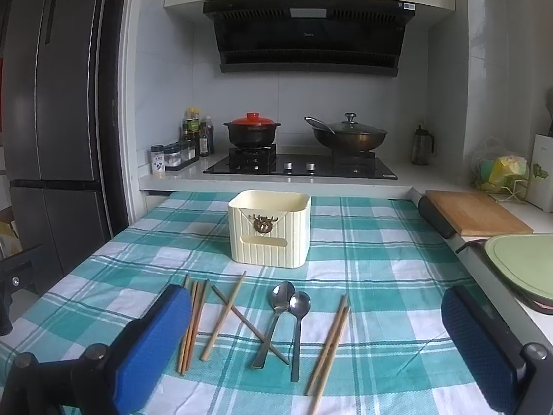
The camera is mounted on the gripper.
Determine whether the red-lidded pot or the wooden board seen at (472, 212) is closer to the camera. The wooden board.
How wide should I open the fingers to get around the red-lidded pot? Round it. 0.2 m.
Find the distance between the stove seen at (264, 161) and the camera. Round it. 1.3 m.
